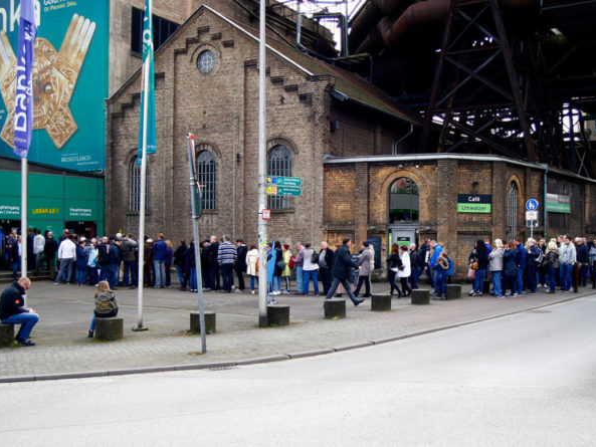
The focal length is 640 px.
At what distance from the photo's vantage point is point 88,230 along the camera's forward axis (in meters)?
30.7

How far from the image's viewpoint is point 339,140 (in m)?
26.8

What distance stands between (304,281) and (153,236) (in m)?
11.3

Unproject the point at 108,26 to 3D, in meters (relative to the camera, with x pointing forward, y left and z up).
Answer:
(33.61, 9.74, 10.13)

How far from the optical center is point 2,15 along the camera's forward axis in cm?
3614

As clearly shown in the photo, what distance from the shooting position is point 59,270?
2359cm

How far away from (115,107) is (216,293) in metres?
14.2

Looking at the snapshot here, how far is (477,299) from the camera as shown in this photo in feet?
60.6

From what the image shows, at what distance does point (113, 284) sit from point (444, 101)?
683 inches

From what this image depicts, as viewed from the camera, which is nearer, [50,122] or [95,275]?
[95,275]

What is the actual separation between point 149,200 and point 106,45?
924 cm

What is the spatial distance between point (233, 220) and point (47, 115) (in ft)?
43.0

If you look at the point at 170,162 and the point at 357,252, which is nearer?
the point at 357,252

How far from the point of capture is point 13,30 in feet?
114

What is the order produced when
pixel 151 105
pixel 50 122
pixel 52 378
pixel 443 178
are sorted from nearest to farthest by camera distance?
pixel 52 378 < pixel 151 105 < pixel 443 178 < pixel 50 122

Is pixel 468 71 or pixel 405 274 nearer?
pixel 405 274

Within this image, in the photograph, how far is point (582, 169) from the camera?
124 feet

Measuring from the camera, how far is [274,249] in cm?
1929

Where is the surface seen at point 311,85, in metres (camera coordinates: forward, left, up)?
(25.40, -0.52, 5.45)

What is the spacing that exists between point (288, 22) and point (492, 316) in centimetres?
3258

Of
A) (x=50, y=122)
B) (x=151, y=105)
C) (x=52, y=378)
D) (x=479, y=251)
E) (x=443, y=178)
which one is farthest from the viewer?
(x=50, y=122)

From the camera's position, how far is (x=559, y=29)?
2936 cm

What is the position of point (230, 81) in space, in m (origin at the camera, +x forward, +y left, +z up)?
(27.66, 2.87, 6.06)
